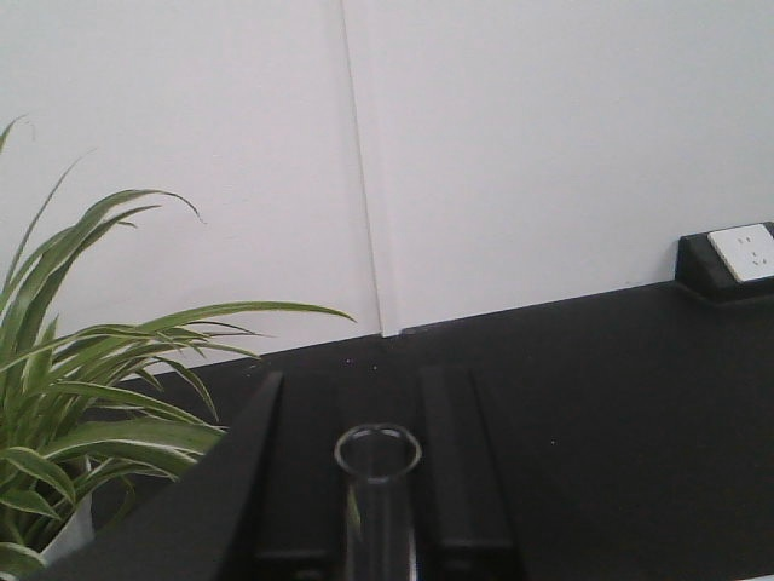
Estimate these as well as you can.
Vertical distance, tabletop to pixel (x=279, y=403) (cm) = 35
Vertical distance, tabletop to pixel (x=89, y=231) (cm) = 27
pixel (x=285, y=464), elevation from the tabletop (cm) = 35
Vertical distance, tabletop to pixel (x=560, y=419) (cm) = 0
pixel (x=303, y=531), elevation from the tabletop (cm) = 35
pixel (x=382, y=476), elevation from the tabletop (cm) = 35
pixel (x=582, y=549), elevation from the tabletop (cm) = 35
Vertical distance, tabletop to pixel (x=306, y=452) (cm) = 35
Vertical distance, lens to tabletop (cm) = 41
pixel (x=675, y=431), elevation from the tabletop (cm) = 0
